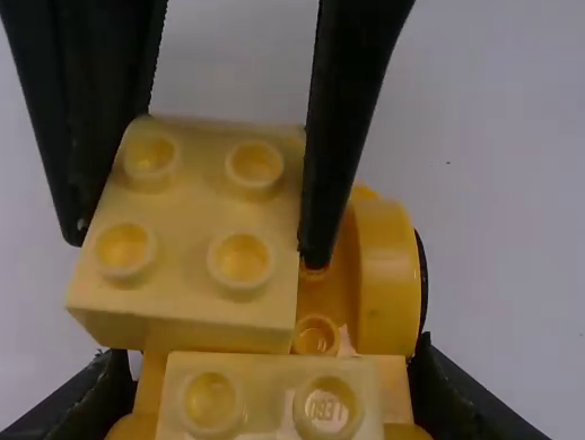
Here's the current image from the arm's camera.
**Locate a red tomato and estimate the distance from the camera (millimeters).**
I don't see a red tomato.

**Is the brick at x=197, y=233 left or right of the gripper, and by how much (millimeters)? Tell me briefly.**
Probably 10 millimeters to the left.

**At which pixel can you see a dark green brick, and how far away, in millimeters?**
I can't spot any dark green brick.

